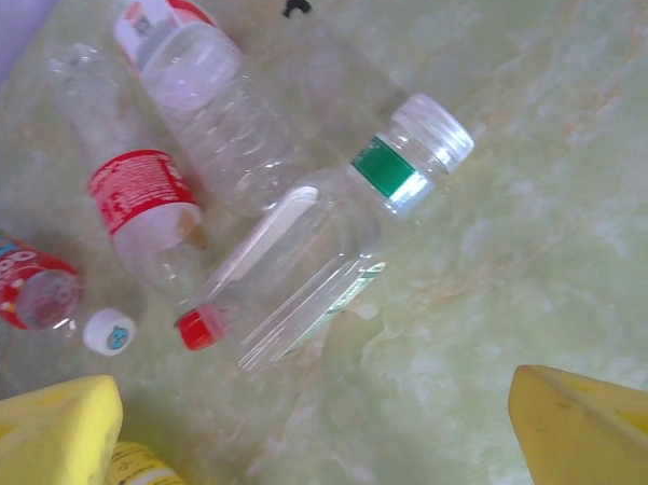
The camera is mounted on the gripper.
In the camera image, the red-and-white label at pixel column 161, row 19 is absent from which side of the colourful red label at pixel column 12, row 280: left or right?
left
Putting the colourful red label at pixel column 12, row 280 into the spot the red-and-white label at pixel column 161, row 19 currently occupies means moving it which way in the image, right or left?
right
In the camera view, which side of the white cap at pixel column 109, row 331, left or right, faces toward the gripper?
right
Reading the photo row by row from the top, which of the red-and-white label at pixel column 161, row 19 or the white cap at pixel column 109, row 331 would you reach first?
the red-and-white label
